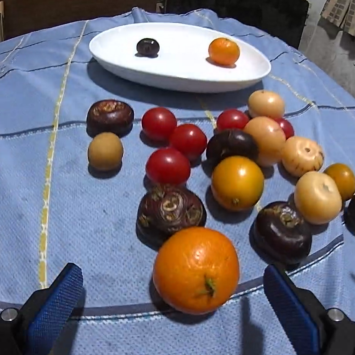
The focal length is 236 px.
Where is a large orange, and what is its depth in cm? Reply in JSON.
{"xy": [196, 269], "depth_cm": 10.3}
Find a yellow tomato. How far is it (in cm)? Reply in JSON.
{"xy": [237, 183], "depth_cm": 14.7}
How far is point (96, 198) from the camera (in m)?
0.17
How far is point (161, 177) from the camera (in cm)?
15.9
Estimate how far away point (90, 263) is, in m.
0.14
